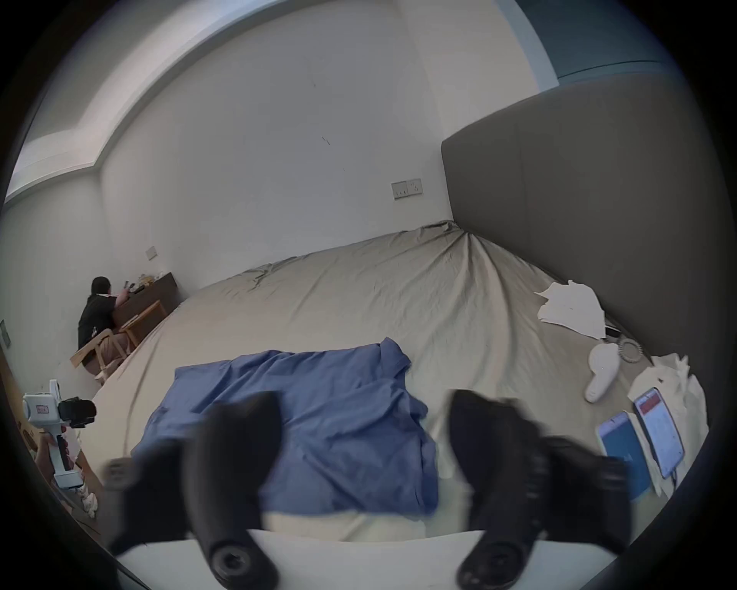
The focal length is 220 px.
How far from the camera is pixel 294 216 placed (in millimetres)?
1246

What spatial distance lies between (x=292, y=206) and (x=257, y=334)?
0.928 metres

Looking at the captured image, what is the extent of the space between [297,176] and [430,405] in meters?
1.321

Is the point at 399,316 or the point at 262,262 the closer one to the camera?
the point at 399,316

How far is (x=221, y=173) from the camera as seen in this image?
1085 millimetres

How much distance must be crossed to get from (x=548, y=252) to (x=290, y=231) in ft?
4.344

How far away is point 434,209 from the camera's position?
1228 mm

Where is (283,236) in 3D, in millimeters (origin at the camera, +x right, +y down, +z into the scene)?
(-546, -380, 1299)

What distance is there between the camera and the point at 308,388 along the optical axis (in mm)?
356

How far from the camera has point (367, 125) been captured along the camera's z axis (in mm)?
1004

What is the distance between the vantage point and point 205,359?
1.696 ft

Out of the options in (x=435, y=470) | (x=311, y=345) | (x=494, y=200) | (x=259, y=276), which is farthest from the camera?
(x=259, y=276)

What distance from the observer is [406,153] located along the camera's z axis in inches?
42.49

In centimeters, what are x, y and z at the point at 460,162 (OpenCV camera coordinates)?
(43.3, -62.5, 84.5)

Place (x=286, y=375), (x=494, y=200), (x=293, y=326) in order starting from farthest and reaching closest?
(x=494, y=200) > (x=293, y=326) > (x=286, y=375)

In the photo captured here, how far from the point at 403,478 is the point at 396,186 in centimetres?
130.1

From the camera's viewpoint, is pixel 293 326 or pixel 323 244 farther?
pixel 323 244

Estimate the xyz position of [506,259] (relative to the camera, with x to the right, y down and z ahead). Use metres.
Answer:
(0.447, -0.117, 0.614)

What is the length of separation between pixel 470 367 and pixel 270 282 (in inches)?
38.54

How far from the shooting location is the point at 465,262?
0.659 m

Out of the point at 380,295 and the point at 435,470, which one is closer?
the point at 435,470

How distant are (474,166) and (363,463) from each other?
3.296 feet

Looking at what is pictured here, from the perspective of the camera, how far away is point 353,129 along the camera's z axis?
1.014 metres
